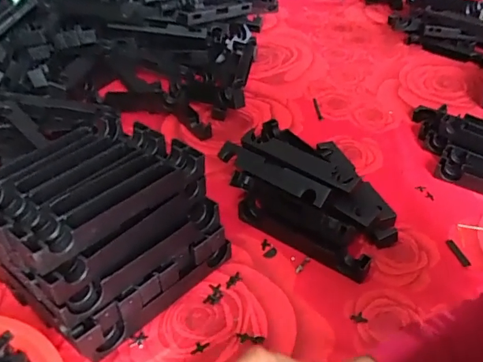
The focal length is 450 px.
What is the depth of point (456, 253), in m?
0.600
